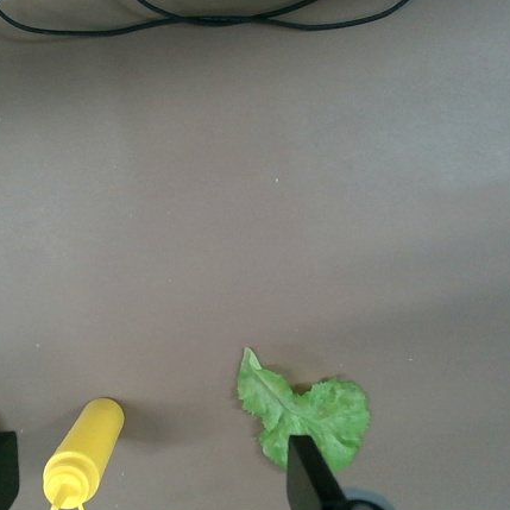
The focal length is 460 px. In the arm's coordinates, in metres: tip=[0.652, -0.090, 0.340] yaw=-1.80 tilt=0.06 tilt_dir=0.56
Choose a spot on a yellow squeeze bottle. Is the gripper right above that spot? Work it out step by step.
Yellow squeeze bottle: at (74, 471)
Spot straight below the gripper: (187, 309)
Offset right in the picture ~ -0.091 m
Offset up in the picture ~ -0.114 m
Picture right, in the arm's axes = (cos(yaw), sin(yaw)) = (cos(-1.80), sin(-1.80)) = (-0.227, -0.974)
Picture up, in the arm's axes = (-sin(yaw), cos(yaw)) = (0.974, -0.227)
Move = offset right * picture right + offset up * picture up = -0.091 * (-0.227, -0.974) + (-0.114) * (0.974, -0.227) = (-0.090, 0.115) m
New position = tip + move = (0.652, -0.090) + (-0.090, 0.115) = (0.562, 0.025) m
Length of the move = sqrt((-0.090)**2 + 0.115**2) = 0.146 m
Lined up (within 0.02 m)? 0.146 >= 0.02, so no
